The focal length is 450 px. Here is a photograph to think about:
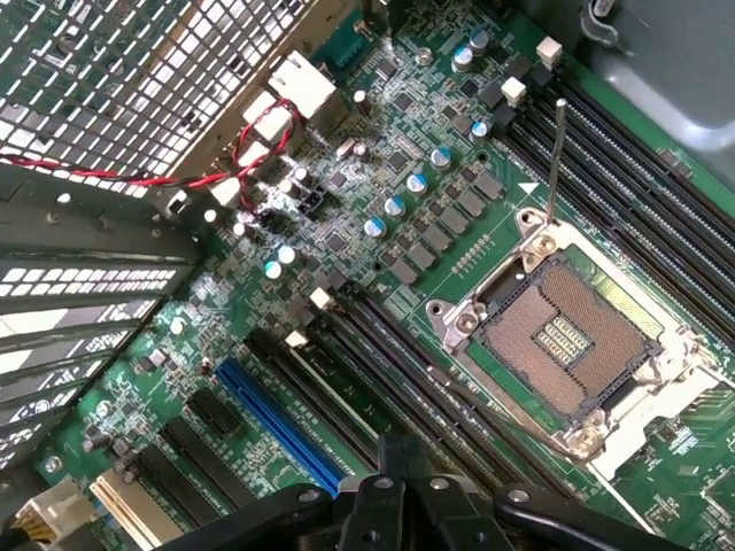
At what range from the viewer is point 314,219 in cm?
20.9

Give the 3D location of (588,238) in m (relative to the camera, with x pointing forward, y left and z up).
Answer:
(0.193, -0.095, 0.018)

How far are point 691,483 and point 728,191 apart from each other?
0.122m

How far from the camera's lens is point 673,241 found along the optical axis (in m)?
0.184

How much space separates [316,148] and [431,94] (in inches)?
2.25

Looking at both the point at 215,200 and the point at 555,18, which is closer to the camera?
the point at 555,18

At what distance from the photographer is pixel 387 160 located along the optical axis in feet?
0.673

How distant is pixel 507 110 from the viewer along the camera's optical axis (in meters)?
0.179

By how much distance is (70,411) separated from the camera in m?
0.230

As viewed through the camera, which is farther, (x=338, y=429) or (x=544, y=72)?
(x=338, y=429)

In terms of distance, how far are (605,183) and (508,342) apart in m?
0.078

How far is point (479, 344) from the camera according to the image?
0.199m

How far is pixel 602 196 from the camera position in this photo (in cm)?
18.9

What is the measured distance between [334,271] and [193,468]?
0.122 meters

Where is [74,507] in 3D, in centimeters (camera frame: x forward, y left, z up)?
(21.7, 14.2, -11.0)

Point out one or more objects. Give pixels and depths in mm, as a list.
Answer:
- case (126, 80): 133 mm
- CPU socket (569, 344): 193 mm

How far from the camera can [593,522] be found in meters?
0.089

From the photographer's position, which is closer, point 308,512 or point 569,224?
point 308,512
